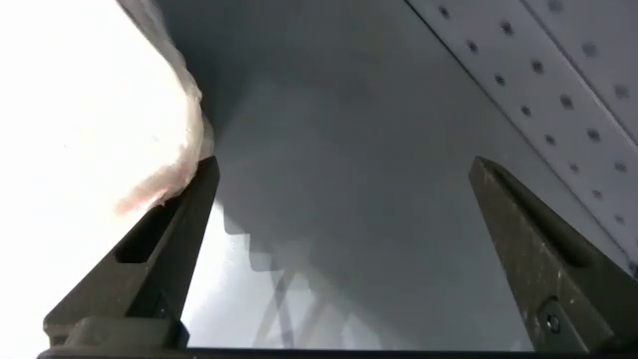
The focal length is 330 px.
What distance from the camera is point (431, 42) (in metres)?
0.186

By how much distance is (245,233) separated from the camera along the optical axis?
0.553 feet

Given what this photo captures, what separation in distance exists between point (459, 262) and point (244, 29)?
0.588 feet

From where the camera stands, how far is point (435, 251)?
19.3cm

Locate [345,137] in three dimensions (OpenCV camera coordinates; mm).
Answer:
(15, -22, 179)

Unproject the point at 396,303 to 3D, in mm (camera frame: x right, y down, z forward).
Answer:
(45, 73, 188)

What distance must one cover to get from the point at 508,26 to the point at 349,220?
4.91 inches

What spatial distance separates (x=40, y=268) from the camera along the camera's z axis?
0.493 ft

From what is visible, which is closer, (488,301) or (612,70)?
(612,70)

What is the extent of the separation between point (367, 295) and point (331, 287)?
2.2cm

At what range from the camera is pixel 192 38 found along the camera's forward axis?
167 millimetres

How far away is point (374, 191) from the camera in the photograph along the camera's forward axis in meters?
0.183

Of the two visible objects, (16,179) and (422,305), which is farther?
(422,305)

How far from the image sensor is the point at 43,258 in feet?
0.493

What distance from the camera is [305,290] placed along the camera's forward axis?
175 millimetres

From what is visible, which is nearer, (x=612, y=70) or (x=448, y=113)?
(x=612, y=70)

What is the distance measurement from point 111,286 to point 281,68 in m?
0.131

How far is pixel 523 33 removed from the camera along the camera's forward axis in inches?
6.10

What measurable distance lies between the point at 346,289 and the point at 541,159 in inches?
5.59

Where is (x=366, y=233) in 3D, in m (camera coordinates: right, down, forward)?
(0.027, 0.031, 0.183)

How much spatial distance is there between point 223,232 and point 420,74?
0.139 m
